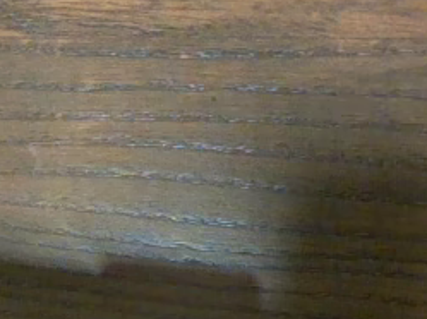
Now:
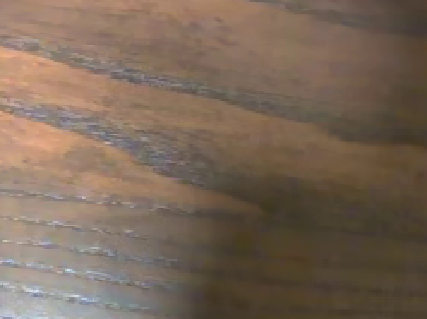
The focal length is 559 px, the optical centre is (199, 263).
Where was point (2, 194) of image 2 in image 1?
[225, 57]
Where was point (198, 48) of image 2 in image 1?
out of view
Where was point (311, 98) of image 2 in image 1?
out of view
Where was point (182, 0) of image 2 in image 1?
out of view
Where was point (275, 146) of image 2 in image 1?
out of view
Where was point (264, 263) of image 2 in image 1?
out of view
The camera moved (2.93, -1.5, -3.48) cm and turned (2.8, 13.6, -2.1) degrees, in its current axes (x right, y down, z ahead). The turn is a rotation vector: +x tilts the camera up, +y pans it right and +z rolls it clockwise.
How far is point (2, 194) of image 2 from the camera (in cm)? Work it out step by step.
Match in image 1: (225, 57)
Lens distortion: small
Without the rotation = (225, 57) rotated by (-2.8, -13.6, 2.1) degrees = (99, 83)
Disparity in y = 83 - 194 = -111 px
Pixels from centre = 83 - 263 = -180 px
Depth = (focal length * move down - pixels from centre * move ahead) / disparity = (559 * (-1.5) - (-180) * (-3.48)) / (-111) = (-838.5 - 626.4) / (-111) = -1464.9 / (-111) = 13.2 cm
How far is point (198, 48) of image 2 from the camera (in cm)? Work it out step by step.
Match in image 1: out of view, so can't triangulate
Estimated depth ~ 13.0 cm
